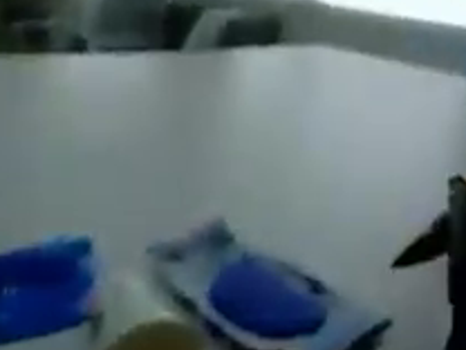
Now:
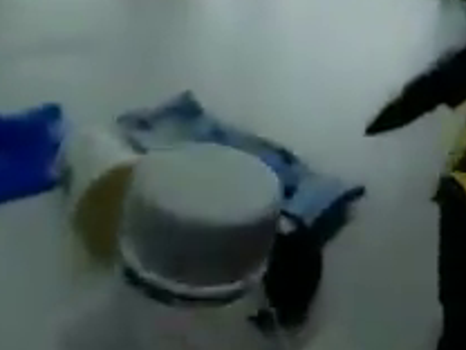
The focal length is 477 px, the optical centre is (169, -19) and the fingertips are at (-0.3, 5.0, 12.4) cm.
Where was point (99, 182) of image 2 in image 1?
[128, 337]
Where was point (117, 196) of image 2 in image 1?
[145, 348]
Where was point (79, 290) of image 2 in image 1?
out of view
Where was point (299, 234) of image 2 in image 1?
out of view
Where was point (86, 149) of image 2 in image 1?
[117, 299]
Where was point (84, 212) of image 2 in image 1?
out of view
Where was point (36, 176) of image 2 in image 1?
[65, 311]
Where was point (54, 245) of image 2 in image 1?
out of view
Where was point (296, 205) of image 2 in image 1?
[320, 341]
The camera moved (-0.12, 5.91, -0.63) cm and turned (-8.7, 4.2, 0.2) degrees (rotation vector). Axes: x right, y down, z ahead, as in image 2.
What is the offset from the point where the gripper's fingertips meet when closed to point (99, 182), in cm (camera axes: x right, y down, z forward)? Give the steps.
Match in image 1: (128, 337)
Lens distortion: too large to triangulate
Depth by eye: about 26.1 cm
Right of the camera: about -4.1 cm
Down from the camera: about 11.8 cm
From the fingertips = (right, down, depth) - fingertips = (-4.1, 11.8, 26.1) - (-0.3, 5.0, 12.4) = (-3.8, 6.8, 13.7) cm
Is that point where the fingertips would close? no
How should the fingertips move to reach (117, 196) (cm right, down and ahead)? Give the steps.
Match in image 1: (145, 348)
Lens distortion: too large to triangulate
Depth by eye: about 26.8 cm
Right of the camera: about -3.2 cm
Down from the camera: about 13.1 cm
From the fingertips = (right, down, depth) - fingertips = (-3.2, 13.1, 26.8) - (-0.3, 5.0, 12.4) = (-2.9, 8.1, 14.4) cm
Is that point where the fingertips would close? no
